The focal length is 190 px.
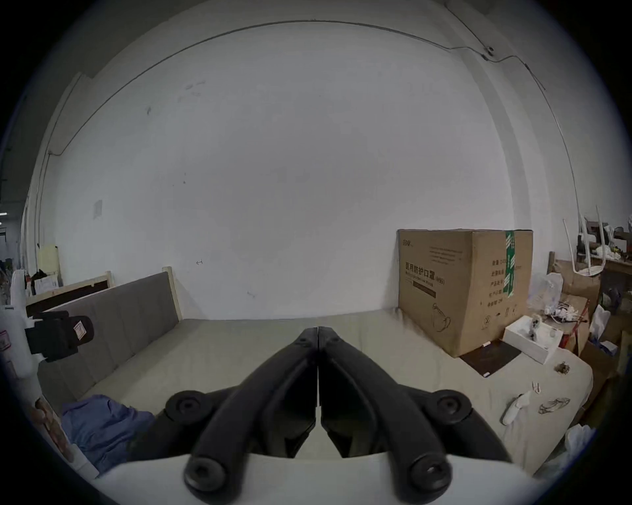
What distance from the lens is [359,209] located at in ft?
3.451

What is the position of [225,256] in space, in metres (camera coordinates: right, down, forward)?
(-0.547, 0.022, 1.053)

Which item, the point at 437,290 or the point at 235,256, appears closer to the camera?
the point at 437,290

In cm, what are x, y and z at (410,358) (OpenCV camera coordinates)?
(37.3, 41.4, 59.9)

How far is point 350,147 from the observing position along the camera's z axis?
1.007 meters

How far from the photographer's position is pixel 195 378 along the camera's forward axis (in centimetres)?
51.2

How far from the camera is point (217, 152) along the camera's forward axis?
3.215 feet

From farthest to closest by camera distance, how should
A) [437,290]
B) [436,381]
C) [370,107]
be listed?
[370,107] → [437,290] → [436,381]

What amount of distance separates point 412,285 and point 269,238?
84.7 cm

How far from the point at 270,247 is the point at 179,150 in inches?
38.87

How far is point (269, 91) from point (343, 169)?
0.785 meters

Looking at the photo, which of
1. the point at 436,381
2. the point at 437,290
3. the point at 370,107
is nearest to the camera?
the point at 436,381

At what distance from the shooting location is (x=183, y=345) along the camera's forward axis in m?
0.732

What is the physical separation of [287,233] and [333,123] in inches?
29.71

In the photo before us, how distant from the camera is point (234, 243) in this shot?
1047 mm

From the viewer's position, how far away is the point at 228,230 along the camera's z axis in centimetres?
103.8

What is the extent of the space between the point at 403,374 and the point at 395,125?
138.5 centimetres

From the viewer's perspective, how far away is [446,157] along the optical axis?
39.87 inches

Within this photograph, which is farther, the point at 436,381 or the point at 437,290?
the point at 437,290

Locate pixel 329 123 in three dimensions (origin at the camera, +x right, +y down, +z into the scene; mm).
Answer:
(87, -806, 985)

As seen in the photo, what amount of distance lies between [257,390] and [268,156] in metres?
1.166

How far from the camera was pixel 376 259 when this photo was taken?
3.570 ft
